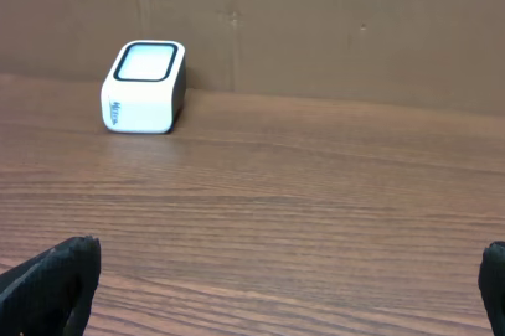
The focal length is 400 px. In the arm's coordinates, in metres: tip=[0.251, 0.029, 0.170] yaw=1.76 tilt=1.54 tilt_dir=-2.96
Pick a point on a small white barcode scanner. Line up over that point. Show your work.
Small white barcode scanner: at (145, 87)
Spot straight below the gripper: below the image
Error right in the image ≈ -0.175 m
Error up in the image ≈ 0.390 m
Image right, in the arm's axes = (cos(yaw), sin(yaw)) = (cos(1.76), sin(1.76)) = (-0.188, 0.982)
Image up, in the arm's axes = (-sin(yaw), cos(yaw)) = (-0.982, -0.188)
Move = error right · image right + error up · image up = -0.175 · (-0.188, 0.982) + 0.390 · (-0.982, -0.188) = (-0.350, -0.245) m
Goal = tip + move = (0.251, 0.029) + (-0.350, -0.245) = (-0.099, -0.216) m
Distance to move = √((-0.350)² + (-0.245)²) = 0.427 m
Lined up before the move (within 0.02 m)? 0.427 ≥ 0.02, so no
